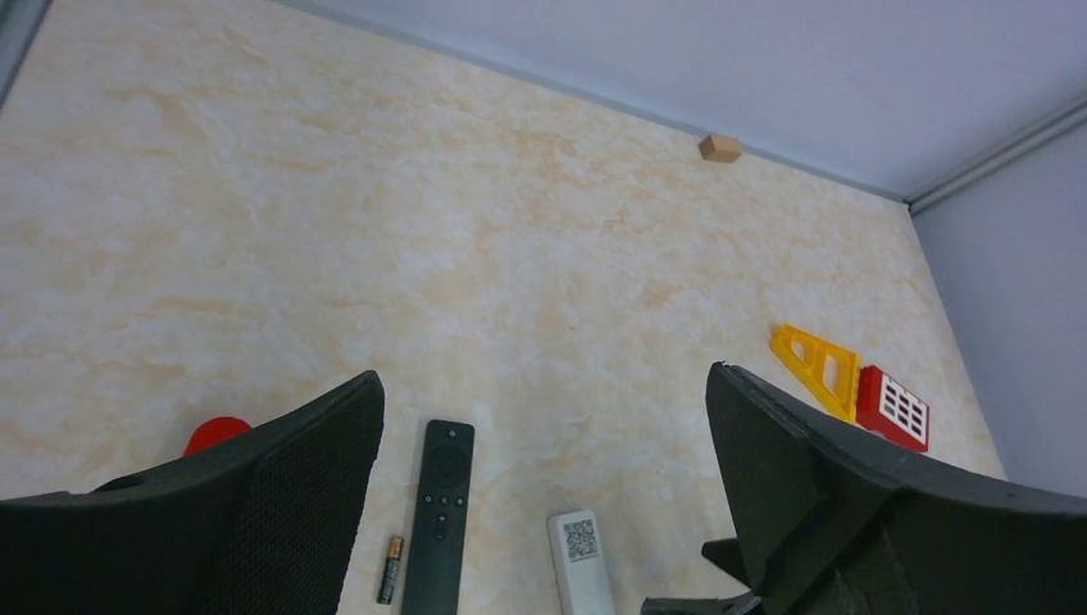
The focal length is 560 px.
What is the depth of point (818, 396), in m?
0.64
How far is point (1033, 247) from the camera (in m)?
0.79
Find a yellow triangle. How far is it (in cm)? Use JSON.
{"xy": [790, 338], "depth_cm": 64.0}
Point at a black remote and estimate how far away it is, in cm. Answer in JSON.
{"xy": [432, 583], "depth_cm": 38.5}
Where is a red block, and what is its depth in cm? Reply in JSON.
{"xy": [892, 410], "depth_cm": 63.9}
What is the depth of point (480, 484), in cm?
43.8
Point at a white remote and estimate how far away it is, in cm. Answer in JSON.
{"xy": [572, 528], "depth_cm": 43.6}
